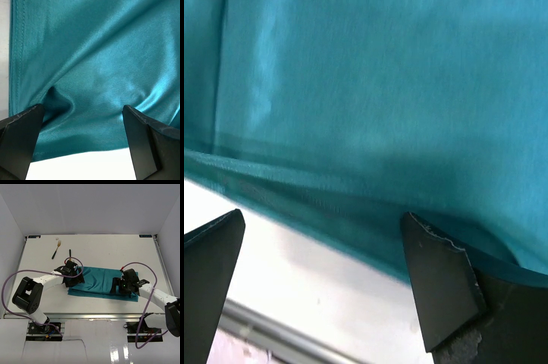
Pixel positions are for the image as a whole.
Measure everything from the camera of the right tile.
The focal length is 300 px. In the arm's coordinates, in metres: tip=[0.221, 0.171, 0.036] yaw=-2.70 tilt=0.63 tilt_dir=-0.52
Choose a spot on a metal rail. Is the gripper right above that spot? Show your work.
Metal rail: at (244, 322)
Spot straight below the gripper: (339, 201)
Offset right in the picture ≈ -0.091 m
Offset up in the picture ≈ -0.137 m
Picture right, in the arm's axes = (cos(yaw), sin(yaw)) = (cos(-2.70), sin(-2.70)) = (-0.904, -0.427)
Picture up, in the arm's axes = (-sin(yaw), cos(yaw)) = (0.427, -0.904)
Move = offset right × picture right + offset up × picture up = -0.091 × (-0.904, -0.427) + (-0.137) × (0.427, -0.904) = (0.024, 0.163) m
New position = tip + move = (0.221, 0.171) + (0.024, 0.163) = (0.245, 0.334) m
Length of the move = √(0.024² + 0.163²) = 0.165 m
Lined up (within 0.02 m)? 0.165 ≥ 0.02, so no
